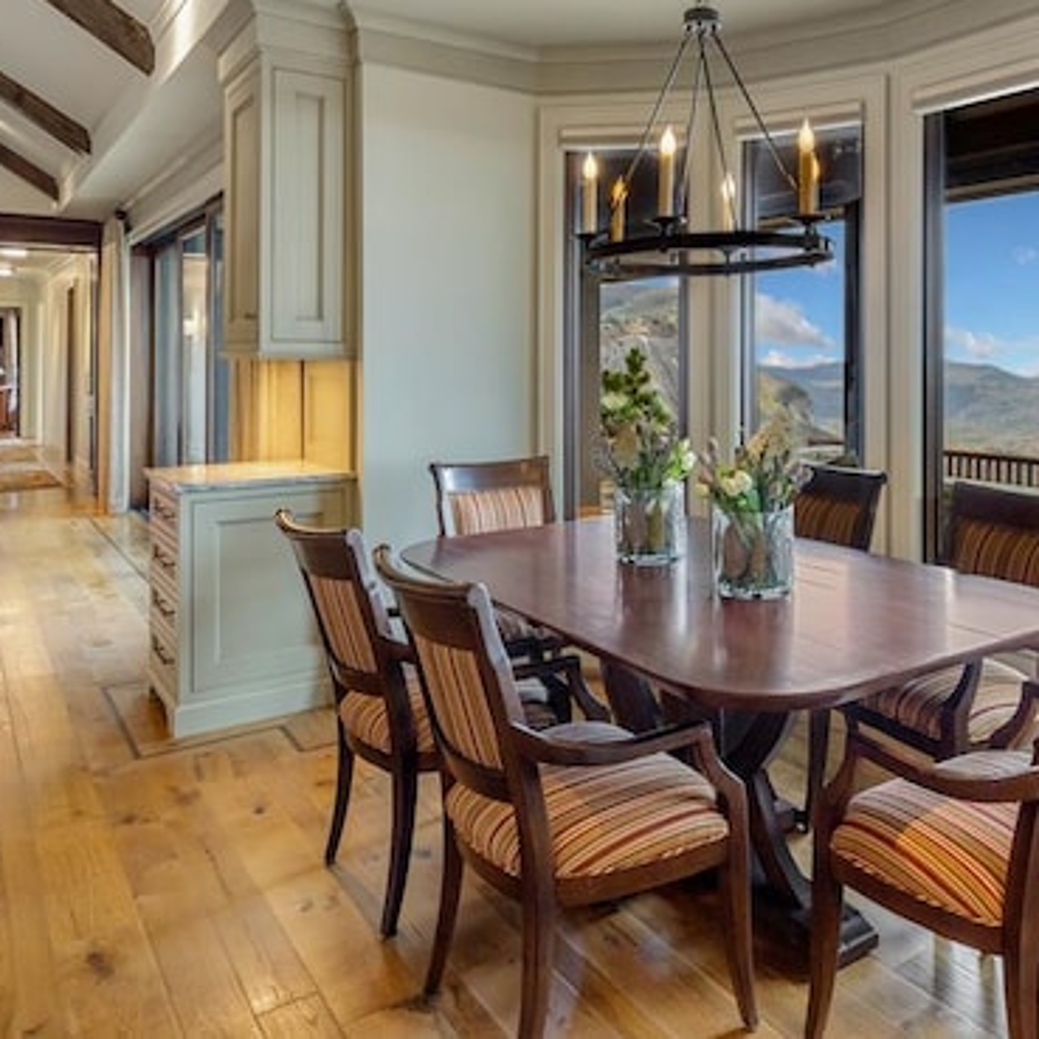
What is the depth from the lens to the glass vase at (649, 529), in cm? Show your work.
Opposite edges: (664, 482), (664, 566)
Physical size across the view ≈ 23.7 cm
Size in pixels = 566 - 482 = 84 px
Focal length ≈ 960 px
Distance = focal length × physical size / size in pixels = 960 × 23.7 / 84 = 270.9 cm
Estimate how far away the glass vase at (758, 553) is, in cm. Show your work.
Opposite edges: (752, 511), (752, 600)
Physical size across the view ≈ 21.5 cm
Size in pixels = 600 - 511 = 89 px
Distance = focal length × physical size / size in pixels = 960 × 21.5 / 89 = 231.9 cm
